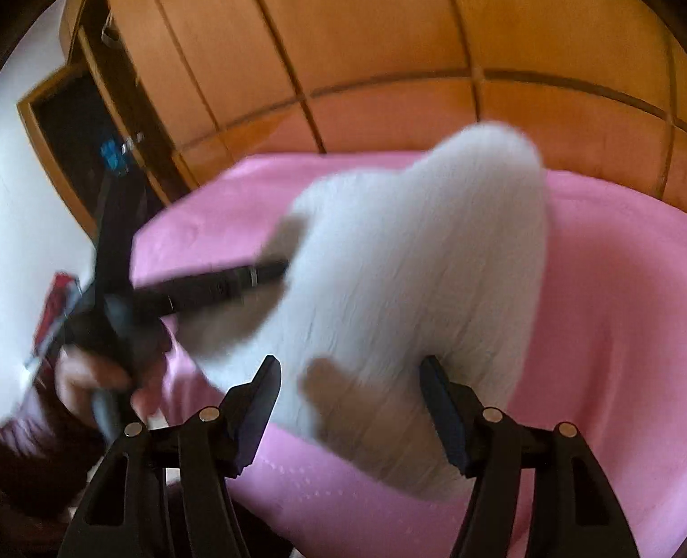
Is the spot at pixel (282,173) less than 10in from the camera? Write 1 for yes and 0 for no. 0
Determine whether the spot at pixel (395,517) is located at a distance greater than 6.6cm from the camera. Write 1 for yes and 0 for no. 1
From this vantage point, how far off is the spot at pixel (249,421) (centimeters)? Estimated at 7.5cm.
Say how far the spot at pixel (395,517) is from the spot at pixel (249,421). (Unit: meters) Straight line: 0.128m.
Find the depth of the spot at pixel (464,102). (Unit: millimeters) Looks like 387mm.
